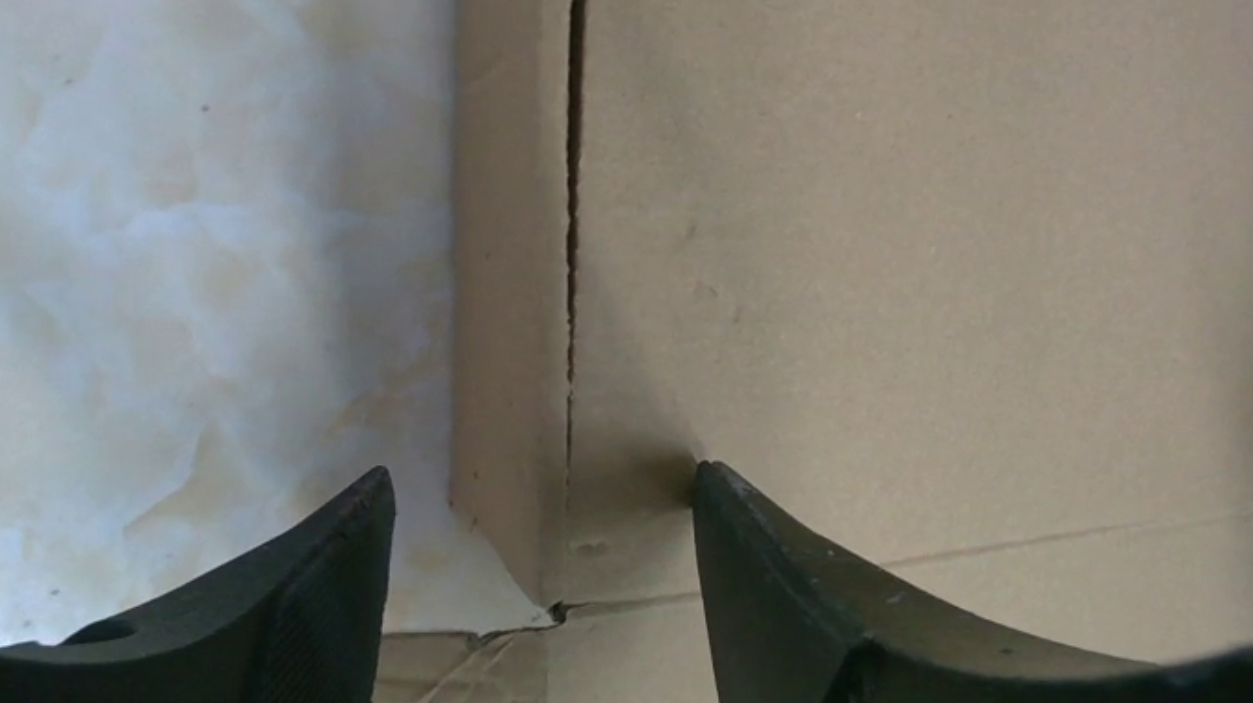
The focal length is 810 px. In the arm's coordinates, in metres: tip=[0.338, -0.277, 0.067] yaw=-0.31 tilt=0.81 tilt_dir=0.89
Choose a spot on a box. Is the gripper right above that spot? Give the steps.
Box: at (891, 204)
Where the gripper would land: (547, 484)
Error right in the picture ≈ 0.078 m
Error up in the picture ≈ 0.053 m
Picture right, in the arm's axes = (cos(yaw), sin(yaw)) = (cos(-0.31), sin(-0.31)) = (0.952, -0.305)
Picture up, in the arm's axes = (-sin(yaw), cos(yaw)) = (0.305, 0.952)
Move = error right × picture right + error up × picture up = 0.078 × (0.952, -0.305) + 0.053 × (0.305, 0.952) = (0.090, 0.027) m
Goal = tip + move = (0.338, -0.277) + (0.090, 0.027) = (0.428, -0.250) m
Distance to move = √(0.090² + 0.027²) = 0.094 m
Lined up (within 0.02 m)? 0.094 ≥ 0.02, so no
